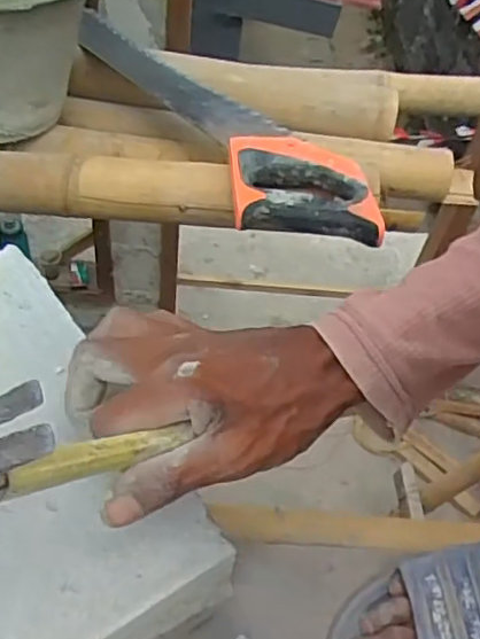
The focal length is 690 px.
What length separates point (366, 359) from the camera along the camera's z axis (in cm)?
32.5

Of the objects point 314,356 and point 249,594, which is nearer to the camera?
point 314,356

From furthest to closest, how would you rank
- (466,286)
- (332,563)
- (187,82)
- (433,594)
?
(187,82)
(332,563)
(433,594)
(466,286)

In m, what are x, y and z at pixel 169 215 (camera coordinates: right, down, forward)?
(-0.065, -0.095, 0.635)

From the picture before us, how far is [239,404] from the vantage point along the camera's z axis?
1.034 ft

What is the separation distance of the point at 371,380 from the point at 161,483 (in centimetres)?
10.9

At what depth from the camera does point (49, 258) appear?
207.8cm

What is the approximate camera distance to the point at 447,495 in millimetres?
1877

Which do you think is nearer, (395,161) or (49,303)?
(49,303)

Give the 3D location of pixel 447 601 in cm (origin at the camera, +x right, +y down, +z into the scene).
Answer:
(12.3, 16.8, 40.7)

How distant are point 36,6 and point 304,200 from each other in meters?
0.270

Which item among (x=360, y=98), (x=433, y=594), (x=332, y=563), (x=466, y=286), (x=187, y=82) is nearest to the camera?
(x=466, y=286)

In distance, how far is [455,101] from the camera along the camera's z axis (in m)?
1.057

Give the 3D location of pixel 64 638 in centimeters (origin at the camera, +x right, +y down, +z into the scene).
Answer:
(-8.1, 14.8, 31.3)

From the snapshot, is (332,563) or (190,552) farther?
(332,563)

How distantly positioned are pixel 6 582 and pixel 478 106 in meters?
0.989

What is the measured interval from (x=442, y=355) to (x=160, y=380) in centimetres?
13.6

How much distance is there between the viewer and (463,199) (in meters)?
0.845

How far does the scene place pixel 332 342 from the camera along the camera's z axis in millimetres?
330

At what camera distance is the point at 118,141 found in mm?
718

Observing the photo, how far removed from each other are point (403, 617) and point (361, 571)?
0.158 feet

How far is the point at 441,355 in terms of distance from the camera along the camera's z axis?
334 mm

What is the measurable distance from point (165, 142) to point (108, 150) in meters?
0.069
